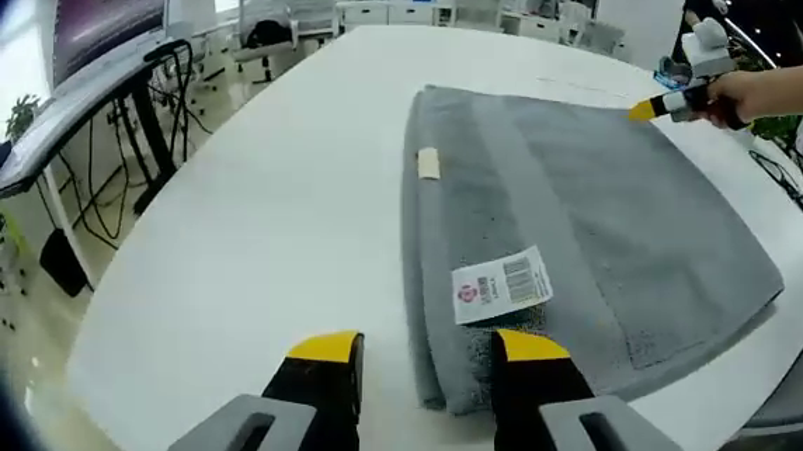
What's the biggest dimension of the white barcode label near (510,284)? The overall length of the white barcode label near (510,284) works out to 4.8 centimeters.
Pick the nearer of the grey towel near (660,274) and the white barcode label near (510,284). Of the white barcode label near (510,284) and the grey towel near (660,274), the one nearer the lens is the white barcode label.
